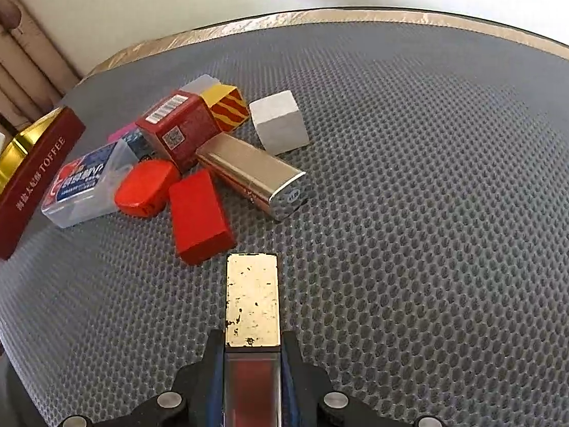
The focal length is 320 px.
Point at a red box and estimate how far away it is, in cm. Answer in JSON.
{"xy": [198, 214], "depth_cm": 19.6}
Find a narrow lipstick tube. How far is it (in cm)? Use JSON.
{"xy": [253, 347], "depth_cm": 10.3}
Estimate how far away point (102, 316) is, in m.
0.207
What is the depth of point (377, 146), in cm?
19.9
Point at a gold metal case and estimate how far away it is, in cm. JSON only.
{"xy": [255, 171], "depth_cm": 19.2}
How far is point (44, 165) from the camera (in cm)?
34.2
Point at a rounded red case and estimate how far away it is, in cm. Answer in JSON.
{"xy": [145, 186], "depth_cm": 23.3}
